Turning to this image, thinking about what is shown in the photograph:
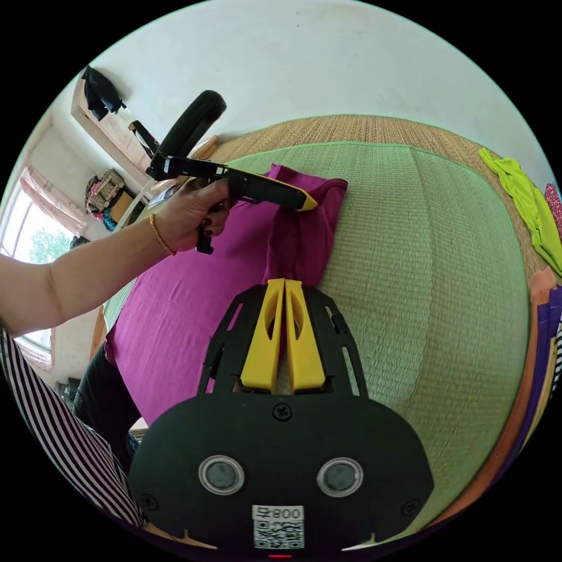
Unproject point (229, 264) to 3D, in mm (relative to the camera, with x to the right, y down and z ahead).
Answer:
(-81, -30, 239)

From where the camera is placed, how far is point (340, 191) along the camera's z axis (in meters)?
0.207

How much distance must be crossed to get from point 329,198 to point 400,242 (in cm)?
11.0

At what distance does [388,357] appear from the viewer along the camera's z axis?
12.5cm

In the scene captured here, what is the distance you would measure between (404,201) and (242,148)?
55.9 centimetres

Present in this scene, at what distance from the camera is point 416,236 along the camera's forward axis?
0.503 feet

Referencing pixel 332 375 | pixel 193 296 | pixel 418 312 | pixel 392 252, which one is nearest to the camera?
pixel 332 375

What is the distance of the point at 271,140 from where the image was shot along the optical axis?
0.401m

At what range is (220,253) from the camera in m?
0.258

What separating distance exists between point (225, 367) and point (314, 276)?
136 millimetres

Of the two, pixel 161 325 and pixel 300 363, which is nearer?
pixel 300 363

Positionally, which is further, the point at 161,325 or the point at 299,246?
the point at 161,325

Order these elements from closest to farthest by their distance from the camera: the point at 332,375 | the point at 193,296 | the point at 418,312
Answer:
the point at 332,375 → the point at 418,312 → the point at 193,296

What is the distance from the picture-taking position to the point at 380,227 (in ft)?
0.585

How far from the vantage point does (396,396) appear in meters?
0.107

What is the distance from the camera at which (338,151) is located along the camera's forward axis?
0.269 metres

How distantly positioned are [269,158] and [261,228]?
257mm

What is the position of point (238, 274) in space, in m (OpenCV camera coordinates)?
(-0.062, -0.014, 0.225)

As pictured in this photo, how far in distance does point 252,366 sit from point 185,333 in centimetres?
21.1

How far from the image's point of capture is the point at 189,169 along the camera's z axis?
136 mm

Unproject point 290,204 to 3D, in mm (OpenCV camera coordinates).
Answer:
(9, -95, 179)

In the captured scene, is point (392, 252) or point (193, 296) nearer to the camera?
point (392, 252)

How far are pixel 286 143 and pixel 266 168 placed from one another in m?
0.137
